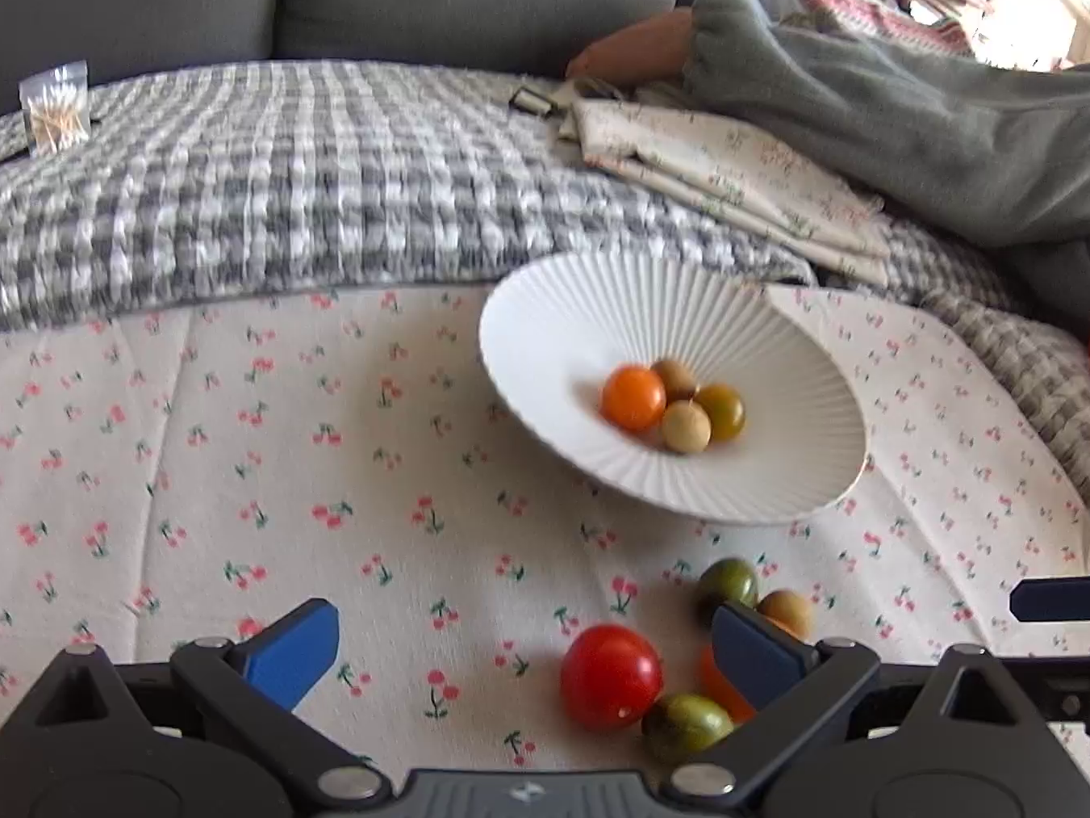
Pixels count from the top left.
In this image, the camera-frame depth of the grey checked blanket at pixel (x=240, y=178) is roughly 33.9 centimeters.
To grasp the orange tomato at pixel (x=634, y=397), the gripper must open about 3.2 centimeters.
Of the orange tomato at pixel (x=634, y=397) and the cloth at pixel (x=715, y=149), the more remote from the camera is the cloth.
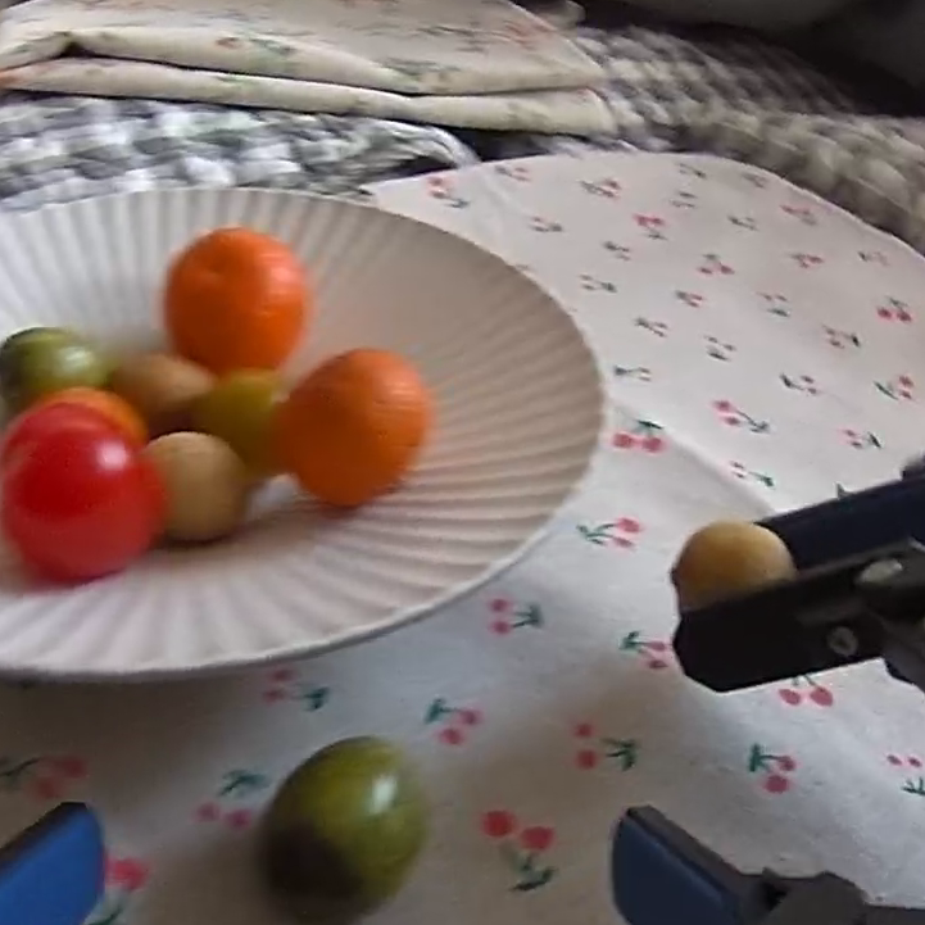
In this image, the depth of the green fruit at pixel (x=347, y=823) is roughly 15.7 centimeters.
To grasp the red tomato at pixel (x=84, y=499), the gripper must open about 3.3 centimeters.
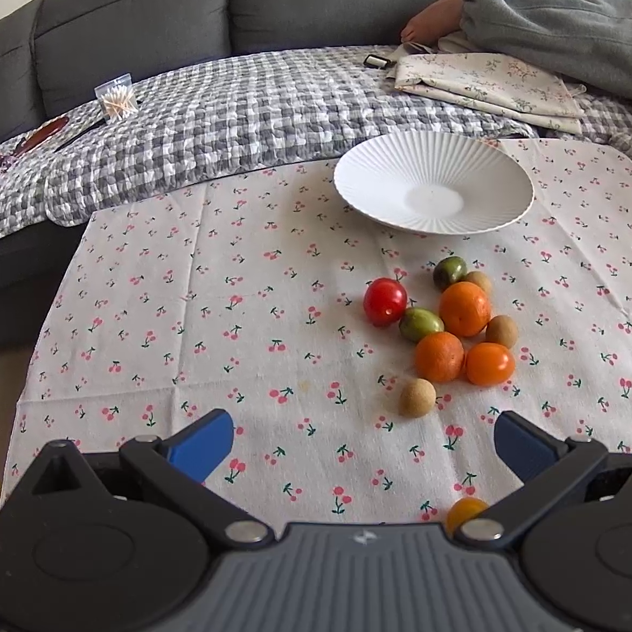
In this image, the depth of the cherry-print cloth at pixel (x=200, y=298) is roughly 36.1 centimeters.
